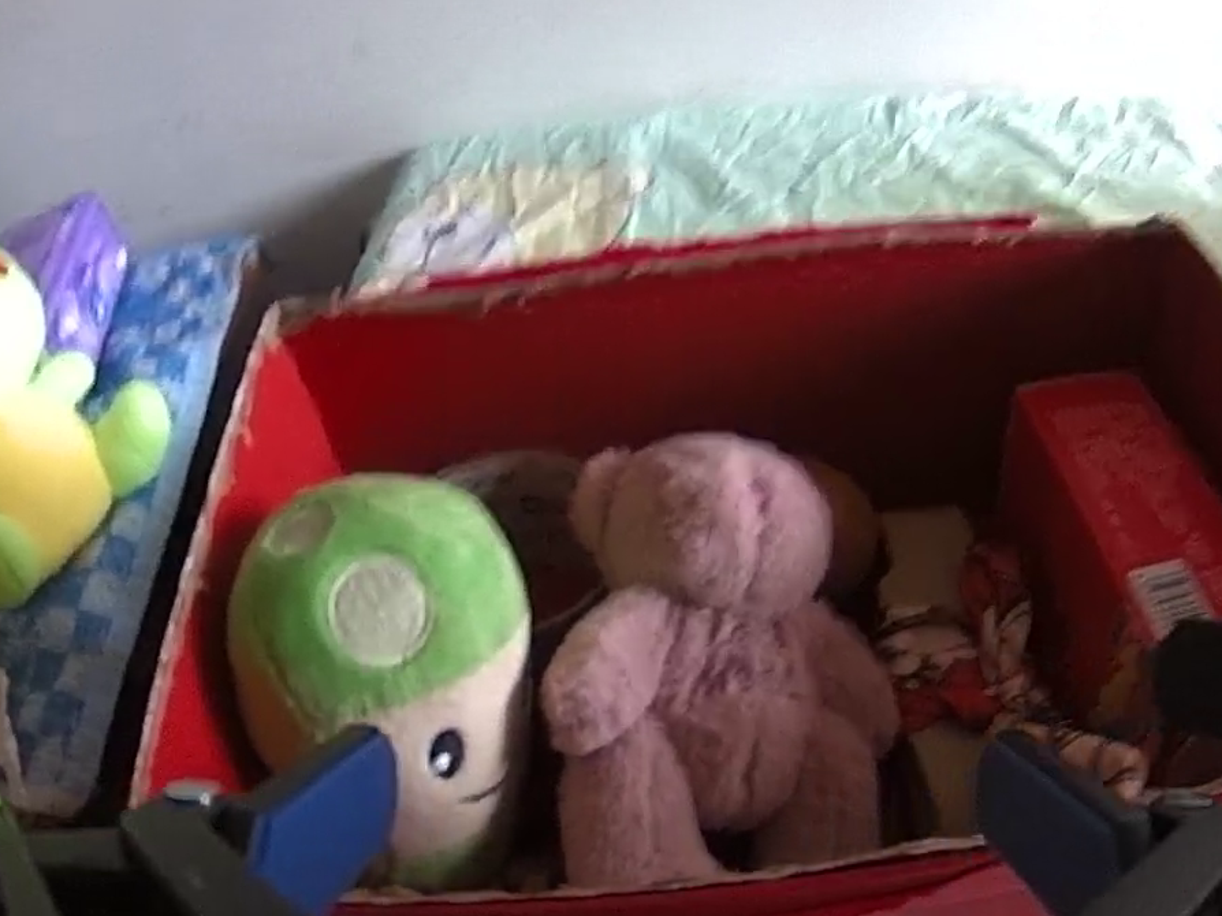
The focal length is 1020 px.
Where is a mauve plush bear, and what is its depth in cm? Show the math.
Position in the image: (707, 697)
Edges: (680, 436), (737, 830)
Span in the image = sqrt((737 - 680)^2 + (830 - 436)^2) = 398 px
Actual span: about 10.4 cm
Distance = focal length * actual span / span in the image = 1020 * 10.4 / 398 = 26.7 cm
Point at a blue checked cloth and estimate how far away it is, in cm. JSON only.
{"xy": [62, 648], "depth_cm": 38.2}
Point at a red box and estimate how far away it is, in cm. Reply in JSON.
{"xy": [1132, 543], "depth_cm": 26.4}
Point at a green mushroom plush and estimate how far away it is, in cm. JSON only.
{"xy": [380, 599], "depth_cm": 21.3}
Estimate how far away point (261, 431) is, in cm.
26.5
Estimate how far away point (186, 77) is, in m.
0.60
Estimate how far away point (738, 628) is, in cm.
26.1
